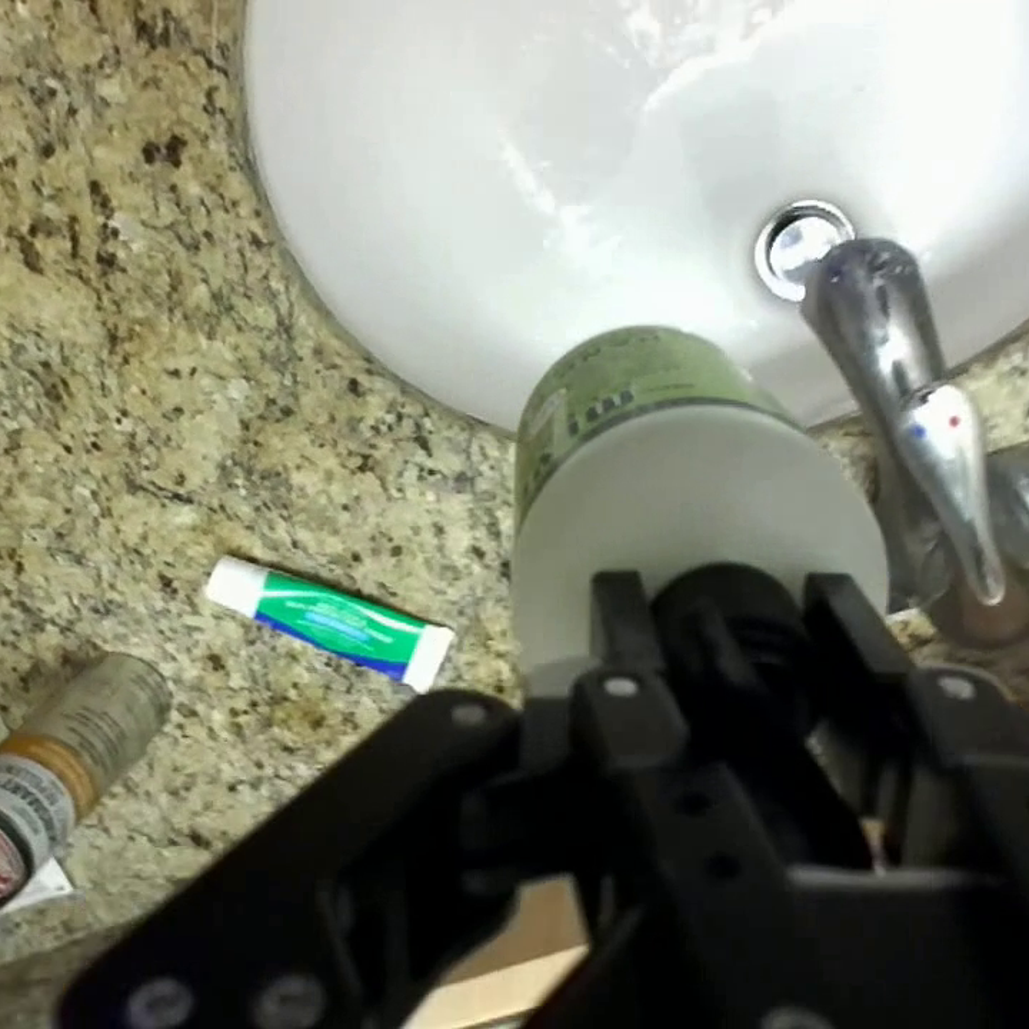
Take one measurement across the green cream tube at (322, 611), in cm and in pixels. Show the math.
True size ~ 11.6 cm
Edge pixels: (216, 566), (440, 662)
Size in pixels = sqrt((440 - 216)**2 + (662 - 566)**2) = 244 px
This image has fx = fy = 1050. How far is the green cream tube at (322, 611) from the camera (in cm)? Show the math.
Distance from the camera = focal length * true size / size in pixels = 1050 * 11.6 / 244 = 49.9 cm
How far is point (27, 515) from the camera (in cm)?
51.9
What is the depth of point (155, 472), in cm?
50.2
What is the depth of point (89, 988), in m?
0.081
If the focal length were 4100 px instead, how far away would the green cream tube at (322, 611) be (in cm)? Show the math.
Distance from the camera = focal length * true size / size in pixels = 4100 * 11.6 / 244 = 194.9 cm
